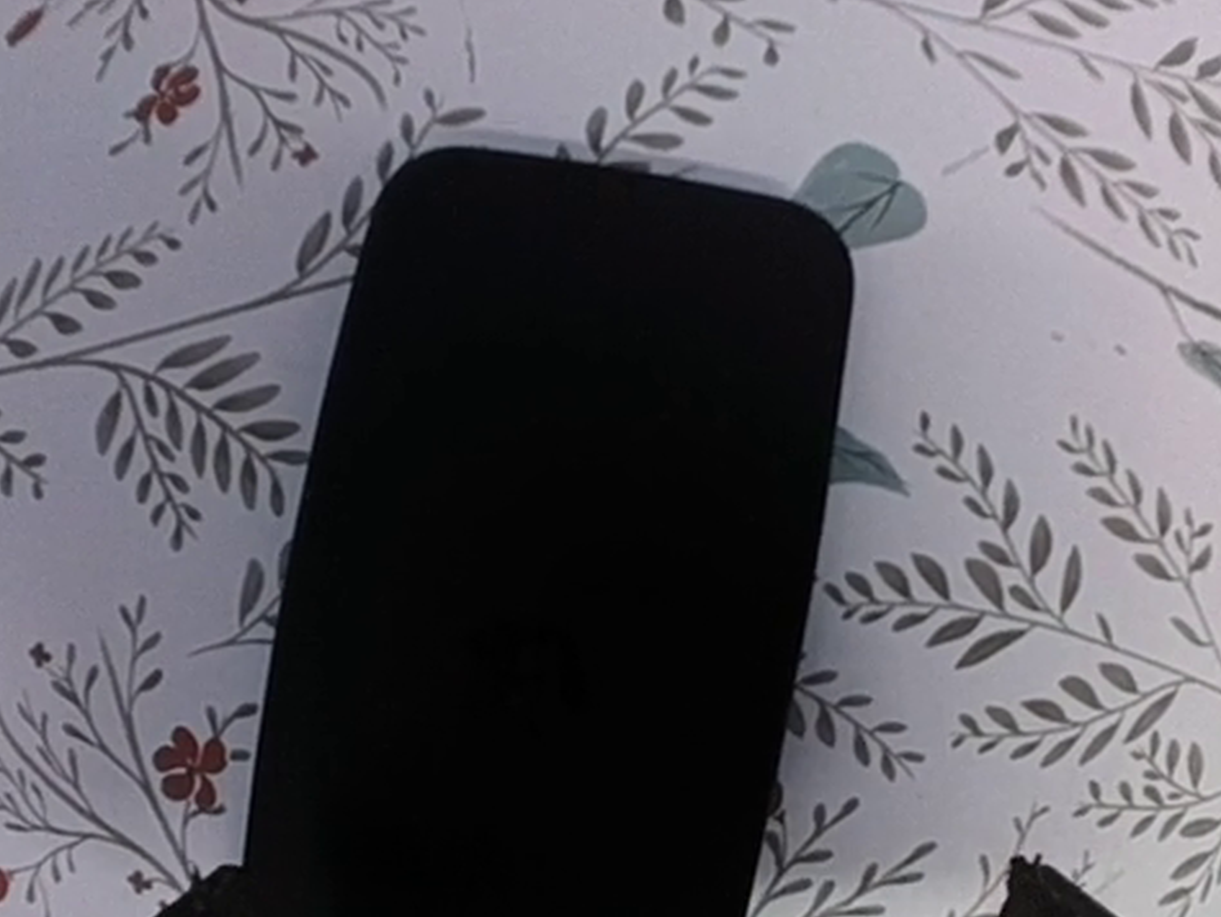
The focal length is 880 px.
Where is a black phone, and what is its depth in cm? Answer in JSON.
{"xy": [549, 578], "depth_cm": 11.7}
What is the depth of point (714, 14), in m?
0.13
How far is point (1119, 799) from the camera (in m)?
0.12
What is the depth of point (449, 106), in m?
0.13
